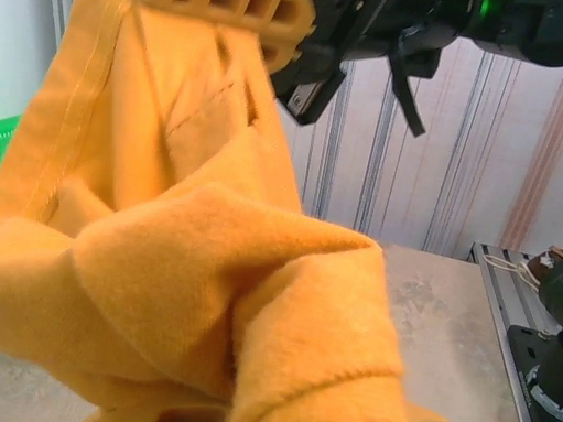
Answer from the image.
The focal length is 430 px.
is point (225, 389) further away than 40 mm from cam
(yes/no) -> Yes.
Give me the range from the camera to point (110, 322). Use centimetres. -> 6.9 cm.
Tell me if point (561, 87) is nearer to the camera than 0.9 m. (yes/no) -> Yes.
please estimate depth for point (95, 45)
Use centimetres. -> 13.0 cm.
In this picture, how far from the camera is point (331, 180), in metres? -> 0.716 m.
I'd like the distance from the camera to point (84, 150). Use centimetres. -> 12.6 cm.
